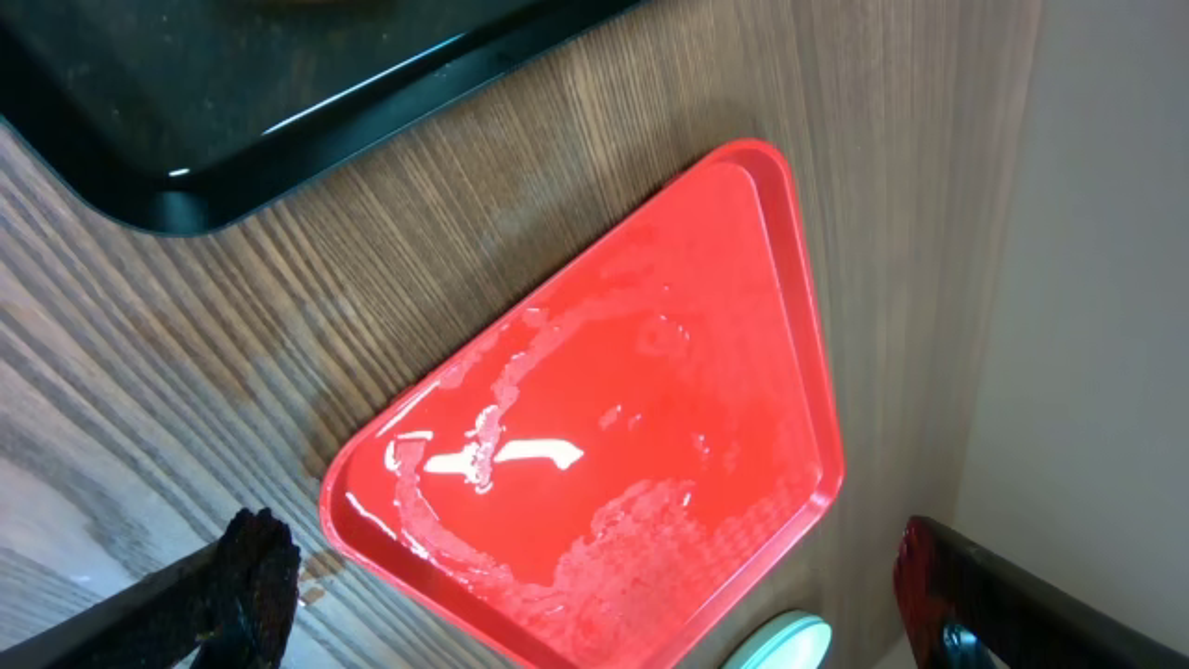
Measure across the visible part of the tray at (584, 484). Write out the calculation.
Actual size ≈ 30.2 cm
Opposite edges: (435, 609), (815, 311)
Size in pixels = √((815 − 435)² + (609 − 311)²) = 483 px
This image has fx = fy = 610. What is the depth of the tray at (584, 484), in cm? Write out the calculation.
Distance = focal length × actual size / size in pixels = 610 × 30.2 / 483 = 38.1 cm
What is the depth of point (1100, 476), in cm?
62.2
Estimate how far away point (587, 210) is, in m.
0.29
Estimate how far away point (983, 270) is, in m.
0.56
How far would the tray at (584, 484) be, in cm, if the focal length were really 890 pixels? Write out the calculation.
Distance = focal length × actual size / size in pixels = 890 × 30.2 / 483 = 55.6 cm
